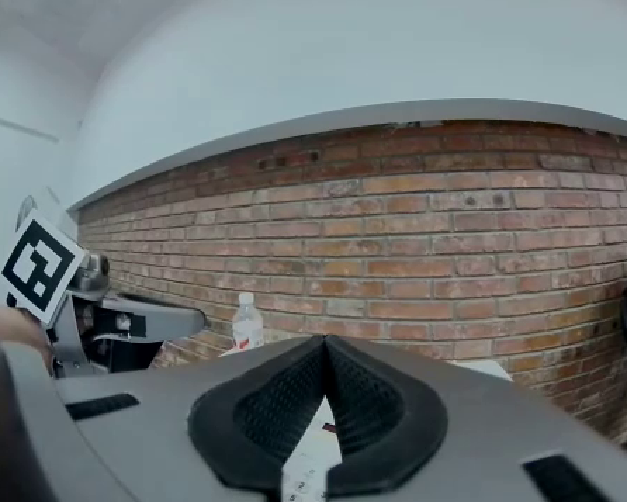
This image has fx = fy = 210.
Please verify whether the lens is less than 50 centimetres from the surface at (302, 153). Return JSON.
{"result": false}
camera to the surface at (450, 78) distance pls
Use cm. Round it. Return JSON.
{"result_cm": 36}
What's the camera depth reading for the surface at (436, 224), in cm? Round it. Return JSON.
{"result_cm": 51}
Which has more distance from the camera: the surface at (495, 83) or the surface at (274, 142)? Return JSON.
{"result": "surface at (274, 142)"}
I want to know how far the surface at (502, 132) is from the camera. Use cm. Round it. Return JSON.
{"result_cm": 43}
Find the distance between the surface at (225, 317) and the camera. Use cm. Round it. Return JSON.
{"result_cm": 76}
